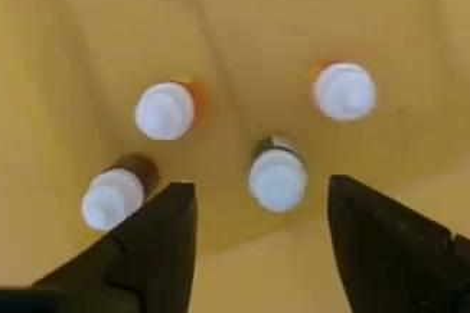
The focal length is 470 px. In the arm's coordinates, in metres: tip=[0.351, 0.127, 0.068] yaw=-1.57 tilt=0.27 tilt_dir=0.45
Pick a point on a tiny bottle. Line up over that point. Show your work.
Tiny bottle: at (342, 84)
Going straight down, the gripper lands at: (267, 164)
Gap right in the image ≈ 0.021 m
Gap up in the image ≈ 0.024 m
Image right, in the arm's axes = (cos(yaw), sin(yaw)) = (cos(-1.57), sin(-1.57)) = (0.001, -1.000)
Image up, in the arm's axes = (-sin(yaw), cos(yaw)) = (1.000, 0.001)
Move = gap right * image right + gap up * image up = 0.021 * (0.001, -1.000) + 0.024 * (1.000, 0.001) = (0.024, -0.021) m
Goal = tip + move = (0.351, 0.127) + (0.024, -0.021) = (0.375, 0.106) m
Distance to move = sqrt(0.024^2 + (-0.021)^2) = 0.032 m
Lined up before the move (within 0.02 m)? 0.032 >= 0.02, so no
